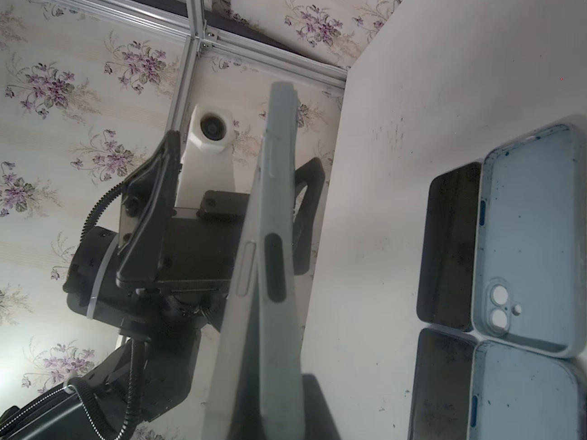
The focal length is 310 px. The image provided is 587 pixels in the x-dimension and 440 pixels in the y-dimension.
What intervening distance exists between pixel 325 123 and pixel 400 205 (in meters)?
0.455

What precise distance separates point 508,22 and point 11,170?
892 mm

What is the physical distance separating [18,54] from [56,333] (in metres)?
0.585

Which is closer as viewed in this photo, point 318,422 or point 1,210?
point 318,422

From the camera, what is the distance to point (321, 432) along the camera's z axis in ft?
0.228

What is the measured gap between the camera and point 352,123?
654 mm

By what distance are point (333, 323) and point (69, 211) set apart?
24.13 inches

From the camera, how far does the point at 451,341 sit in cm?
28.2

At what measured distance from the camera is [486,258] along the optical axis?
268 mm

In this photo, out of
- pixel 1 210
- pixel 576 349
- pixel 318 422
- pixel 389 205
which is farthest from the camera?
pixel 1 210

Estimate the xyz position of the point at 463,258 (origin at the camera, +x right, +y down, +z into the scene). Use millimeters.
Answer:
(154, 33, 288)

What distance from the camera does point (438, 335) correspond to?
0.298 m

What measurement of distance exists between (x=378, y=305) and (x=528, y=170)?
239 mm

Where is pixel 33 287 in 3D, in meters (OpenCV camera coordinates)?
(-0.560, 0.135, 0.634)

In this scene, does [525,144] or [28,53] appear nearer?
[525,144]

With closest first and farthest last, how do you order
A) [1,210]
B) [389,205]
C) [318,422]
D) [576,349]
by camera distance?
[318,422]
[576,349]
[389,205]
[1,210]

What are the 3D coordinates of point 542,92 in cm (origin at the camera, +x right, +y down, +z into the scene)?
(19.7, -9.6, 25.0)

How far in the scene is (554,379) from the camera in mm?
202

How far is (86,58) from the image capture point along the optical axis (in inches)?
26.97

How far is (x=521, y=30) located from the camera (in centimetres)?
28.1

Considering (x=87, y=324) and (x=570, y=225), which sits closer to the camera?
(x=570, y=225)

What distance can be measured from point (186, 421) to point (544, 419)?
27.43 inches

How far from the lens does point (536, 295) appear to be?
22.3 centimetres
